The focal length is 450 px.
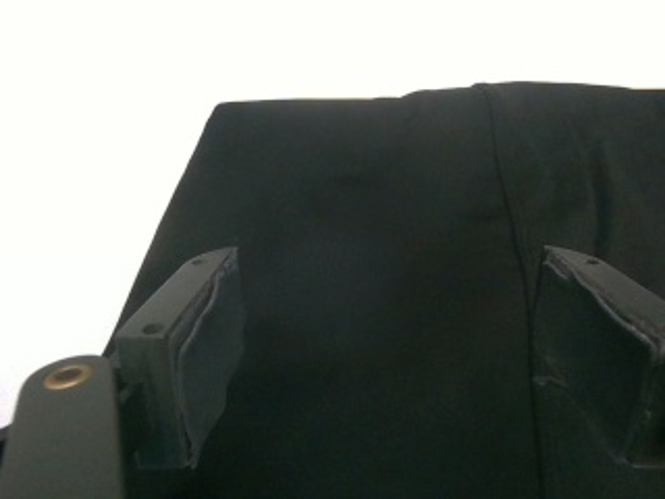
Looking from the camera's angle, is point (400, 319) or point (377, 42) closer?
point (400, 319)

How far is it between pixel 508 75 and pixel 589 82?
50mm

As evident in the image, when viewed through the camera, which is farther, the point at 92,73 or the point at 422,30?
the point at 422,30

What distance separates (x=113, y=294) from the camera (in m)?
0.14

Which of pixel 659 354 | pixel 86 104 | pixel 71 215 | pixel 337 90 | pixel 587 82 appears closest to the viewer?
pixel 659 354

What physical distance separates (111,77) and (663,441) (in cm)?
21.3

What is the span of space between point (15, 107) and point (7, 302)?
83mm

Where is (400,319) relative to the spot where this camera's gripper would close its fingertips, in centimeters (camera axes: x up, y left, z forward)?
(-1.7, -1.1, 4.7)

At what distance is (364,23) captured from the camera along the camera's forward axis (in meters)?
0.24

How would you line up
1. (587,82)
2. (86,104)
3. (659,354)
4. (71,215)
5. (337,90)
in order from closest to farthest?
1. (659,354)
2. (71,215)
3. (86,104)
4. (337,90)
5. (587,82)

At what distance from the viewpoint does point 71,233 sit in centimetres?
15.1

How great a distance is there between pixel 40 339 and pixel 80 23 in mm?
148

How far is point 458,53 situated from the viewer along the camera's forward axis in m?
0.24

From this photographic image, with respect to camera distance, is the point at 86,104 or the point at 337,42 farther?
the point at 337,42

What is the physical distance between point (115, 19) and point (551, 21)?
243 mm

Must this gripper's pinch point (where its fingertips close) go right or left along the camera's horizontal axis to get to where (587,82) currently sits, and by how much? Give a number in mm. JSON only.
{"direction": "right", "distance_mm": 127}

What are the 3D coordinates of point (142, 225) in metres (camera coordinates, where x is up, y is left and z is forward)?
(0.008, 0.065, 0.157)

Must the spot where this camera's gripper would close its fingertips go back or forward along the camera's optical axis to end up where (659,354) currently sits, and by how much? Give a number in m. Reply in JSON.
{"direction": "back", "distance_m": 0.051}

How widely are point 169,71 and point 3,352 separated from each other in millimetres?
128

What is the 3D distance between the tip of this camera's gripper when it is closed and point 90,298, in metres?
0.09

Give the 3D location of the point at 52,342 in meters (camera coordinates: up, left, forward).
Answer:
(-0.027, 0.081, 0.133)

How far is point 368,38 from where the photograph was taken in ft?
0.76

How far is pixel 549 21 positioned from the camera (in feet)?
0.88

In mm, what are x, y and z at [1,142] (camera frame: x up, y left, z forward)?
(39, 119, 165)

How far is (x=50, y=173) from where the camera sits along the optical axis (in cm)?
16.1

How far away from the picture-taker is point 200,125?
0.18 meters

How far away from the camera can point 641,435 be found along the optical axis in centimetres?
6.5
